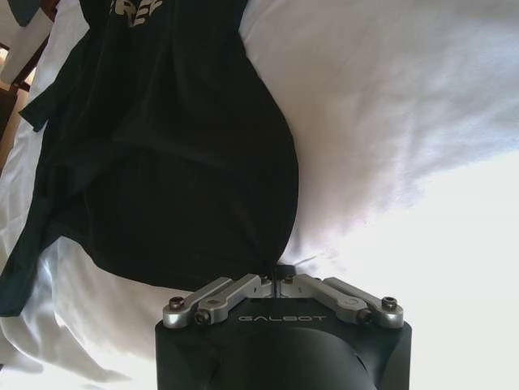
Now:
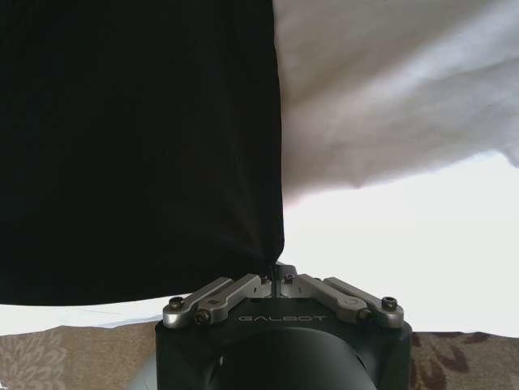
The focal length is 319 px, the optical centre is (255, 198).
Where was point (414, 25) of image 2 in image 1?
out of view
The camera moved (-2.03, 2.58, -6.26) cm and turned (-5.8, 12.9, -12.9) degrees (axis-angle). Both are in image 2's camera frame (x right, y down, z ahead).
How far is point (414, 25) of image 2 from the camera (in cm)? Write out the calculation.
In image 1: out of view, so can't triangulate
Depth by eye ≈ 17.8 cm
